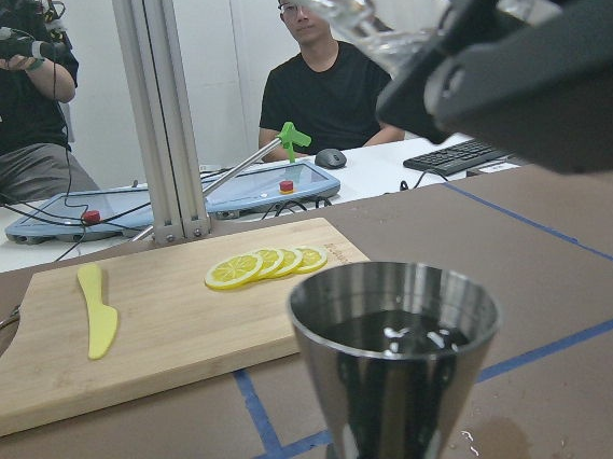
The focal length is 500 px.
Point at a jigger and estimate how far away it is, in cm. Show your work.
Location: (390, 400)
Edges: (305, 360), (483, 360)
Size in the image = 483 - 305 = 178 px
True size ≈ 3.7 cm
Depth = focal length * true size / size in the image = 500 * 3.7 / 178 = 10.4 cm
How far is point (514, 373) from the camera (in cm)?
36.8
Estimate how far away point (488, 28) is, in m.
0.097
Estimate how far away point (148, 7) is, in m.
0.538
